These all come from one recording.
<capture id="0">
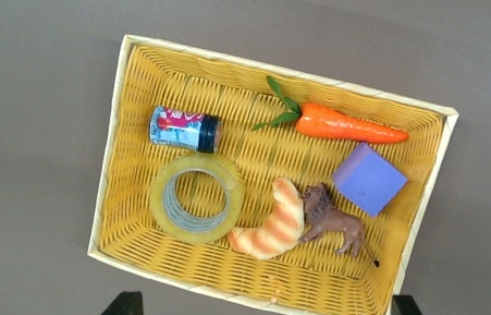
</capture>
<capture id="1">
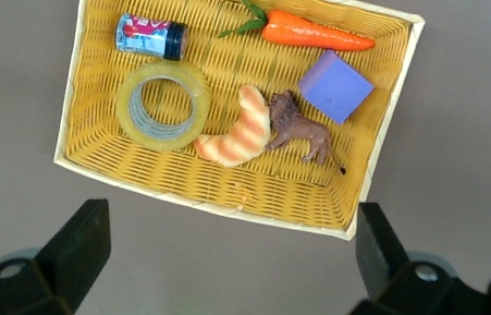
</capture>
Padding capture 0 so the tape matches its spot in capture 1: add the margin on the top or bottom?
Bottom.
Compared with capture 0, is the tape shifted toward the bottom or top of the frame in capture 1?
Top.
